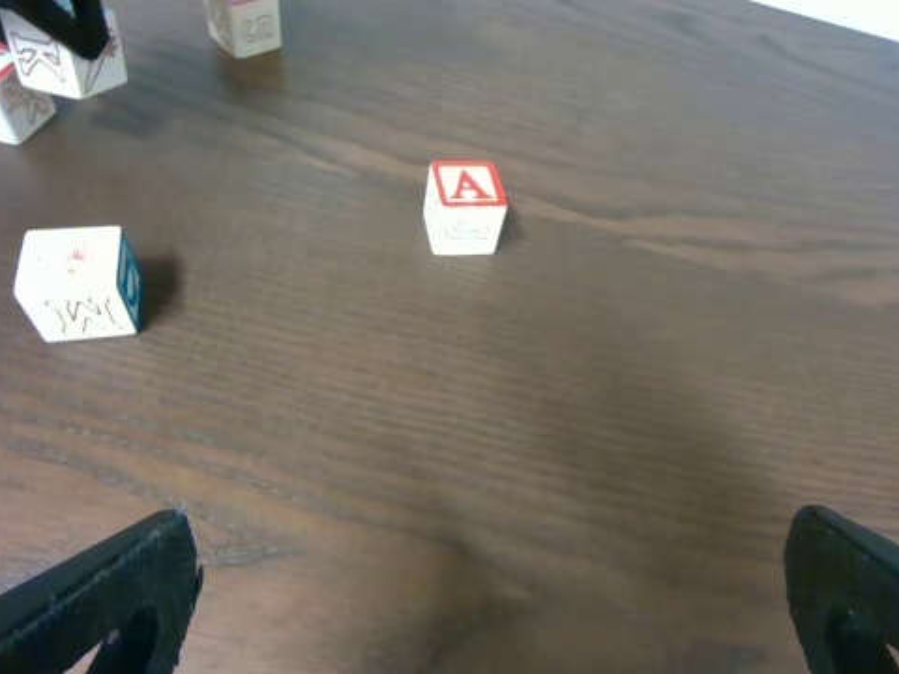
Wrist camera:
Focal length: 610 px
Prompt: Which ways, and how much each, should the gripper shift so its fingertips land on the pale cube located at <248, 27>?
Response: 12.9cm to the left, 8.7cm up, 29.6cm forward

Prompt: For the block located at <77, 287>, what's the left/right correction for the gripper?
Response: 13.6cm to the left

Prompt: What's the range from the camera to the block located at <77, 287>?
Response: approximately 20.2cm

